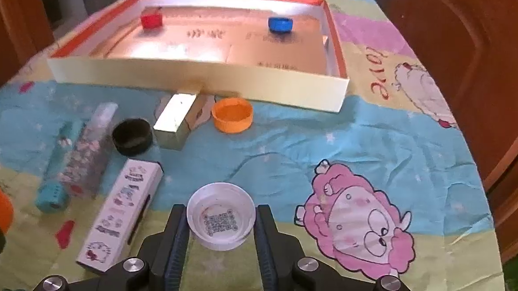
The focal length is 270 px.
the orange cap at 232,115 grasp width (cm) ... 3.0
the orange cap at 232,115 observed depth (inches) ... 8.1
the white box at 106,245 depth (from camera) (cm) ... 13.1
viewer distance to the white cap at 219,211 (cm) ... 12.4
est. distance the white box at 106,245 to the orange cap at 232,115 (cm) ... 12.7
